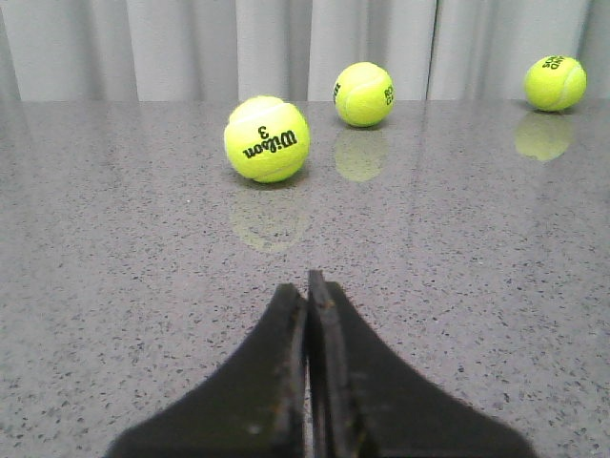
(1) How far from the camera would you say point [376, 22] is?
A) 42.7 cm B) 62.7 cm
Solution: B
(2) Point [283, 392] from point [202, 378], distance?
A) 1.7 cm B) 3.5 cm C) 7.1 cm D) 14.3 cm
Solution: D
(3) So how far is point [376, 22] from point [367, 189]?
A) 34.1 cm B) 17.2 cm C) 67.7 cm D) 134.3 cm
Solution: A
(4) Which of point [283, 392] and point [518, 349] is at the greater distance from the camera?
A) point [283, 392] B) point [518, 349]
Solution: B
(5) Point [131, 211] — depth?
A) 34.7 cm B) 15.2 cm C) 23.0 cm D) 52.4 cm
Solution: A
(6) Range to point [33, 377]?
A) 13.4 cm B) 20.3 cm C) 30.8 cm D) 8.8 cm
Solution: B
